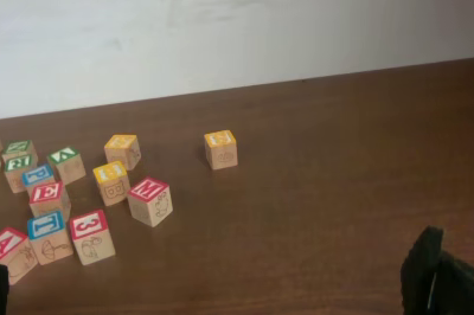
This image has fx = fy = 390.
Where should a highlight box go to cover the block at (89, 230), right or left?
left
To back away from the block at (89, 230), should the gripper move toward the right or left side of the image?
right
